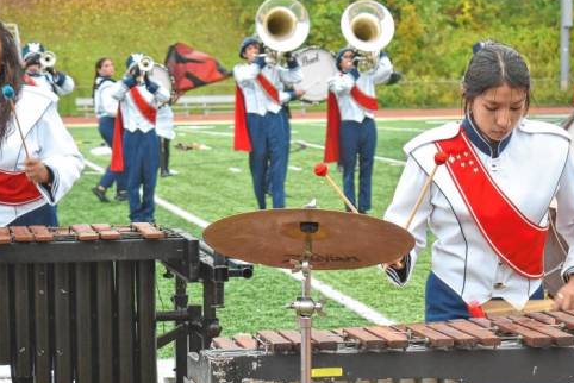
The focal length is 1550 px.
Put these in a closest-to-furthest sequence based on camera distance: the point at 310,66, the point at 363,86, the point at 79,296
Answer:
the point at 79,296 → the point at 363,86 → the point at 310,66

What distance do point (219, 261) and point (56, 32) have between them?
4283 cm

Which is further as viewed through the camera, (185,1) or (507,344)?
(185,1)

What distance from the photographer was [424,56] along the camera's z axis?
147ft

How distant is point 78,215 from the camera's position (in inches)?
569

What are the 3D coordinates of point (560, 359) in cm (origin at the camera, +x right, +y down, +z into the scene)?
(72, 44, 407)

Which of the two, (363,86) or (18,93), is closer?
(18,93)

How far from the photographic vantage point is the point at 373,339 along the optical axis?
13.2ft

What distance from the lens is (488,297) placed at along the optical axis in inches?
186

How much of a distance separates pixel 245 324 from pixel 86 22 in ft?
136

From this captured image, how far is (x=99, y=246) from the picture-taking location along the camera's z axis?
537 centimetres

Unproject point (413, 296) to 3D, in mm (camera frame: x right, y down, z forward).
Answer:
(773, 642, 9423)

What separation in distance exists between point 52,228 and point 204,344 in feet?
2.52

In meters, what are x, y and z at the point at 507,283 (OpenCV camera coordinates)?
(0.68, 0.28, 4.74)

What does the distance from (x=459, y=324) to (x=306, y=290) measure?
1.79 feet

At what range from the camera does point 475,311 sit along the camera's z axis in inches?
183

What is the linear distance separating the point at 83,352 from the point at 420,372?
5.70 feet

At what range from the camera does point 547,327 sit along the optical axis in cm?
419

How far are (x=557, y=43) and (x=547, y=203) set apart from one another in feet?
134

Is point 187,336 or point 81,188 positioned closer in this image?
point 187,336

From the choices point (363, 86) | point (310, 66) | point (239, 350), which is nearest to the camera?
point (239, 350)

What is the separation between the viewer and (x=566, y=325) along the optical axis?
4228 mm

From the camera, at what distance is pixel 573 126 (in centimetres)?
719
